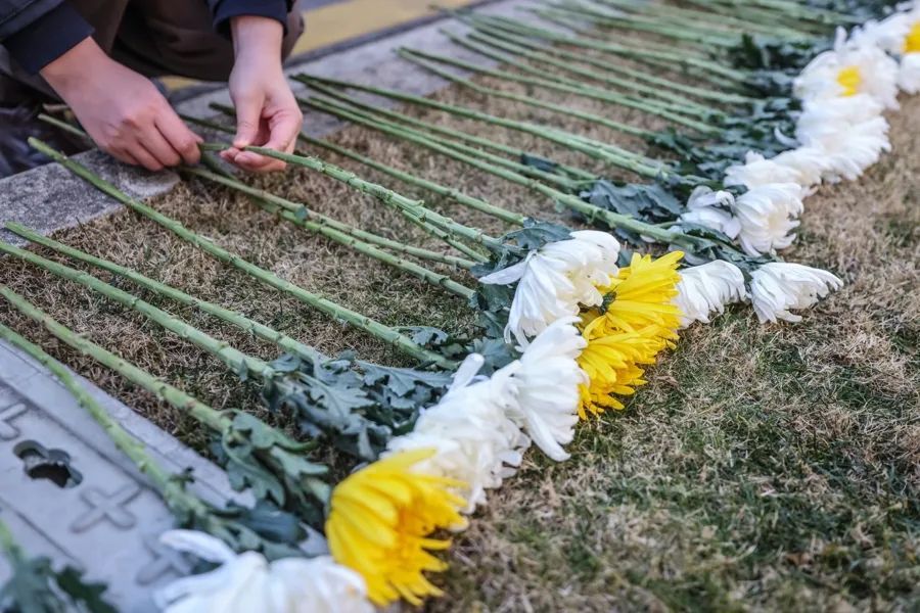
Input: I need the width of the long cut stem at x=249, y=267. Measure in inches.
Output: 0.3 inches
